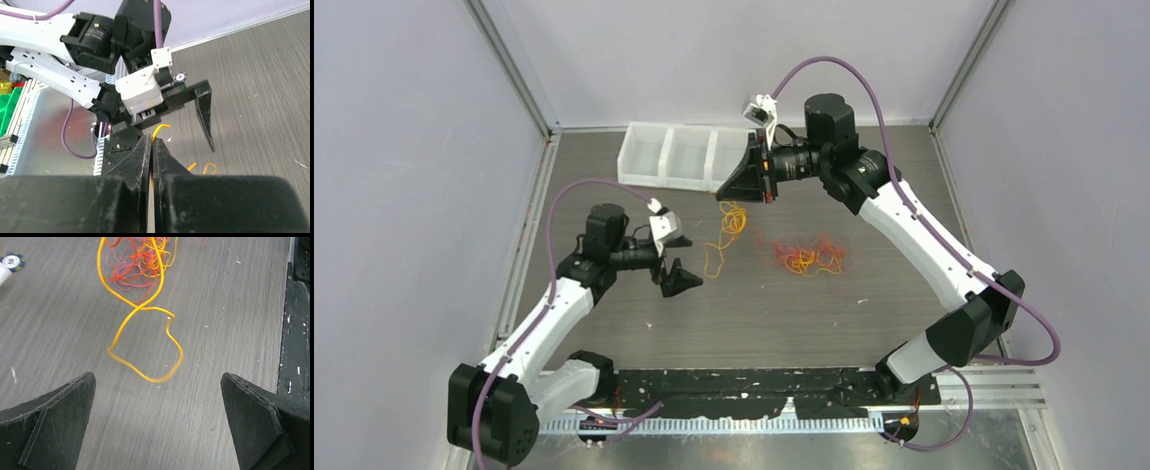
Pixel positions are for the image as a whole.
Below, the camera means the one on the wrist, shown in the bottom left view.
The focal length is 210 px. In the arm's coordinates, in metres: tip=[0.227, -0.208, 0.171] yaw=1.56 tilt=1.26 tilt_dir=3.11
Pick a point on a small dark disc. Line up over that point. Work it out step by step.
Small dark disc: at (12, 261)
Where the gripper would land: (155, 408)
Gap right in the image ≈ -0.248 m
Gap up in the image ≈ 0.234 m
Image right, in the arm's axes = (cos(yaw), sin(yaw)) = (cos(1.56), sin(1.56)) = (0.011, 1.000)
Image up, in the arm's axes = (-sin(yaw), cos(yaw)) = (-1.000, 0.011)
Move = gap right × image right + gap up × image up = -0.248 × (0.011, 1.000) + 0.234 × (-1.000, 0.011) = (-0.237, -0.245) m
New position = tip + move = (0.227, -0.208) + (-0.237, -0.245) = (-0.010, -0.453) m
Length of the move = √((-0.237)² + (-0.245)²) = 0.341 m
Lined up already (within 0.02 m)? 0.341 ≥ 0.02, so no
